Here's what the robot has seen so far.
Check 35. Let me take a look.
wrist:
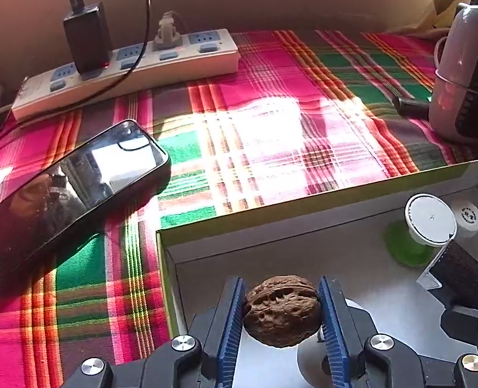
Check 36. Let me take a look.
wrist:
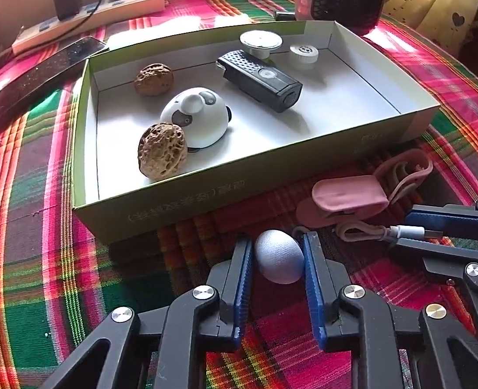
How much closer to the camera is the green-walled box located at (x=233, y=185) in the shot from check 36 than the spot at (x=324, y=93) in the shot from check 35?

147 millimeters

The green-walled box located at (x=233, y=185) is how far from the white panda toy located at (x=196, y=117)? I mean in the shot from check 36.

54 millimeters

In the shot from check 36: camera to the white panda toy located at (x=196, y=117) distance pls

156 millimeters

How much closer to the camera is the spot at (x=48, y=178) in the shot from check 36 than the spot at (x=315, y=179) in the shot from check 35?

51 millimeters

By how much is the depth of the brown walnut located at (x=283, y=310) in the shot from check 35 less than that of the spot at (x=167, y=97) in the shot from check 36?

94 millimeters

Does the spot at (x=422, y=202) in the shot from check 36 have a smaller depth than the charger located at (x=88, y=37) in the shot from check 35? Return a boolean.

true

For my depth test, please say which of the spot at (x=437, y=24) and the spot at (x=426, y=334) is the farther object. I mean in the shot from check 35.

the spot at (x=437, y=24)

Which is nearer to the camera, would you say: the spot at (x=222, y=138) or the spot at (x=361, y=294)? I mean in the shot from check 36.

the spot at (x=361, y=294)

